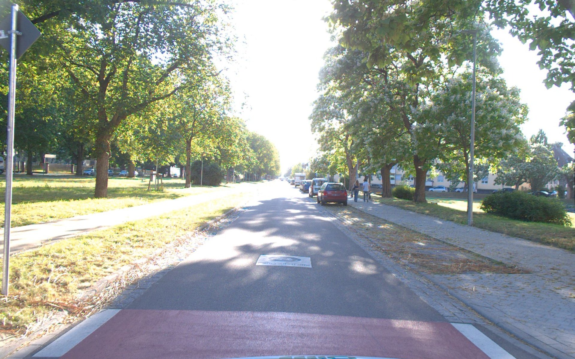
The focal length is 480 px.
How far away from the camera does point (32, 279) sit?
20.4 ft

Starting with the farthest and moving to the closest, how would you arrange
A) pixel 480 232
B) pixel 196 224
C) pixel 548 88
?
pixel 548 88 > pixel 480 232 > pixel 196 224

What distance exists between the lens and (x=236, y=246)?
1093 centimetres

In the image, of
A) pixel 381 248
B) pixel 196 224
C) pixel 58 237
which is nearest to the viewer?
pixel 58 237

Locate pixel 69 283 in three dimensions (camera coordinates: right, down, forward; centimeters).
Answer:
(-284, 130, 617)

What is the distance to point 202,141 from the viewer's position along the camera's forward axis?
144 ft

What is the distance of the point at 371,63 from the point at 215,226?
7.21 meters

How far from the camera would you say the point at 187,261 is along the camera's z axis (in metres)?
8.60

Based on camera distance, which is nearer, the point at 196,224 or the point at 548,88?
the point at 196,224

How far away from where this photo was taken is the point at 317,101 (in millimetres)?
56915

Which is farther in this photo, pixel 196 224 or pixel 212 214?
pixel 212 214

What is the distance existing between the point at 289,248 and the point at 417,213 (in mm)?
15545

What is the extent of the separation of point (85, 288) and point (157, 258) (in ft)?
8.43

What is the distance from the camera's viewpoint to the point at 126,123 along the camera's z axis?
2597 centimetres

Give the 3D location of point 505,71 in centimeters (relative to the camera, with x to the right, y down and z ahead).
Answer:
(1360, -639, 3075)

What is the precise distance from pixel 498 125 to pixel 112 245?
19127 mm

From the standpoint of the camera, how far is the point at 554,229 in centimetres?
1464

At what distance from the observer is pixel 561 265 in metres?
9.37

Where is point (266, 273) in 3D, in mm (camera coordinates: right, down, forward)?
(-395, 1452, 7596)

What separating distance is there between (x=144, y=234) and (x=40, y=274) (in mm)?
4551

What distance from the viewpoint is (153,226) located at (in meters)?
13.2

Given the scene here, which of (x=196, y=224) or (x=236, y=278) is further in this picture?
(x=196, y=224)

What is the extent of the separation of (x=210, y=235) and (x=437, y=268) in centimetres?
620
